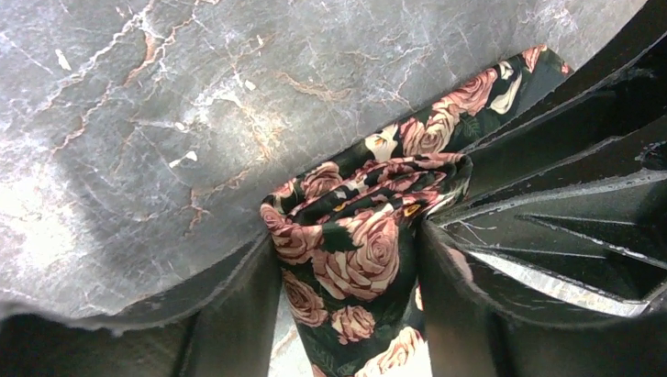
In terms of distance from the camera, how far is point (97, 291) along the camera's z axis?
0.424ft

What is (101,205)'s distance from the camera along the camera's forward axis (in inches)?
4.94

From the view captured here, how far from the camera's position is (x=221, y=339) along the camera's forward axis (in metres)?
0.07

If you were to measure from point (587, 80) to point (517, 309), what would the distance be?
0.10 m

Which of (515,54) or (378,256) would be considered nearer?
(378,256)

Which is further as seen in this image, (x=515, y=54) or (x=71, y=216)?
(x=515, y=54)

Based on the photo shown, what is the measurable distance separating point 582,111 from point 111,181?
153mm

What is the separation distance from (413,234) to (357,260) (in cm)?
2.3

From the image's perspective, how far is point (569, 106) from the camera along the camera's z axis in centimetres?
12.7

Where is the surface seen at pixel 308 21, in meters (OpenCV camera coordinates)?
(-0.009, -0.062, 0.145)

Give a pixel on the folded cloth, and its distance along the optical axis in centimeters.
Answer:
[357,261], 12.1 centimeters

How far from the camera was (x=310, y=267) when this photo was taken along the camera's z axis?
0.415 ft

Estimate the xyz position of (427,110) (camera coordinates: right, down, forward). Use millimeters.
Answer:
(43, -35, 175)

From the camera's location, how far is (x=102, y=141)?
0.401 feet

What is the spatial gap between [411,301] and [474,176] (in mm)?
52

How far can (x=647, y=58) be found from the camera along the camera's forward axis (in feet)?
0.37

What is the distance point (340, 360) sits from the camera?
5.47 inches
